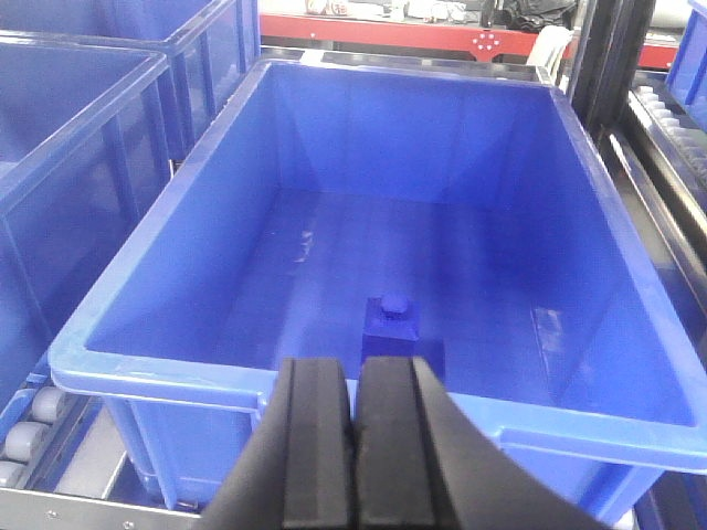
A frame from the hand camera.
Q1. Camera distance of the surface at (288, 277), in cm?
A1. 59 centimetres

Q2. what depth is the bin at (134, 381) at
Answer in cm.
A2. 28 centimetres

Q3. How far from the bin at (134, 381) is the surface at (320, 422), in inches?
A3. 9 inches

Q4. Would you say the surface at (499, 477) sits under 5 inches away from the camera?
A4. yep

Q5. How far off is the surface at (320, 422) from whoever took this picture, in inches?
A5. 4 inches

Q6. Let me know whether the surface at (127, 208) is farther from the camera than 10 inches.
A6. yep

